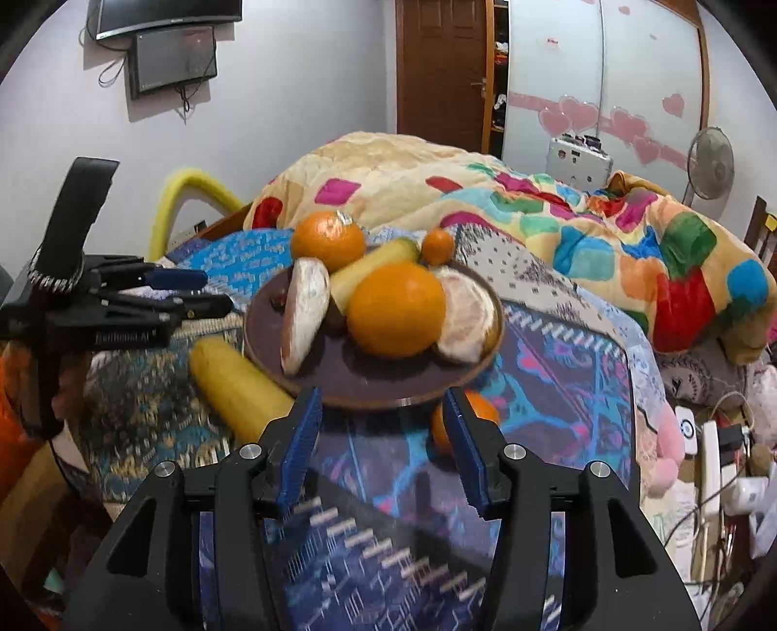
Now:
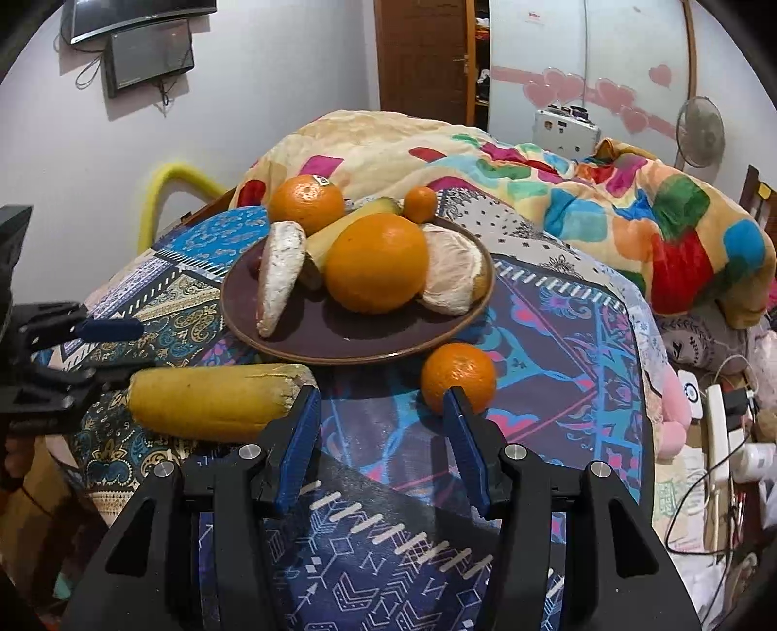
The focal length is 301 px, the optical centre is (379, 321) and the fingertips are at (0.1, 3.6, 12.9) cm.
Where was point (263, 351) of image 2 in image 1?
[284, 385]
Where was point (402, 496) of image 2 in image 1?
[410, 525]
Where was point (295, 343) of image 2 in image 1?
[315, 381]
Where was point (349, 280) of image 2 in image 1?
[369, 325]
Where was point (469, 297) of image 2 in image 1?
[480, 349]
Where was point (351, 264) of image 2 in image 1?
[372, 310]
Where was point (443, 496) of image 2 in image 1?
[446, 526]
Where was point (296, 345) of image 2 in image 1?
[317, 383]
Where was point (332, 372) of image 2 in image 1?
[350, 411]
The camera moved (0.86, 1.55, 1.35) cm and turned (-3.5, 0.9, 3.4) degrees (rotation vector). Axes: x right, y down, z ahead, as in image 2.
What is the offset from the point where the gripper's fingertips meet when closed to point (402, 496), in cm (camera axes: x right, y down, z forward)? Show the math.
Match in image 1: (410, 525)
Lens distortion: too large to triangulate
Depth ≈ 11.2 cm
Right of the camera ≈ 1.0 cm
Down from the camera ≈ 7.4 cm
From the fingertips = (right, down, depth) - fingertips = (1.0, 7.4, 11.2) - (0.1, 3.6, 12.9) = (0.9, 3.8, -1.7) cm
Between the fingers? no
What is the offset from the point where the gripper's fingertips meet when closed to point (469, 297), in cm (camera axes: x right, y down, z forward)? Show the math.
Match in image 1: (480, 349)
Lens distortion: small
With the camera's turn undone = (480, 349) rotated by (3.5, -0.9, -3.4) degrees = (475, 325)
Parallax in y = 325 - 297 = 28 px
Pixels from centre = 325 - 321 = 4 px
Depth = (focal length * move down - pixels from centre * move ahead) / parallax = (301 * 1.55 - 4 * 1.35) / 28 = (466.55 - 5.4) / 28 = 461.15 / 28 = 16.5 cm
Right of the camera ≈ 5.1 cm
Down from the camera ≈ -1.4 cm
From the fingertips = (right, down, depth) - fingertips = (5.1, -1.4, 16.5) - (0.1, 3.6, 12.9) = (5.0, -5.0, 3.6) cm
Between the fingers? no
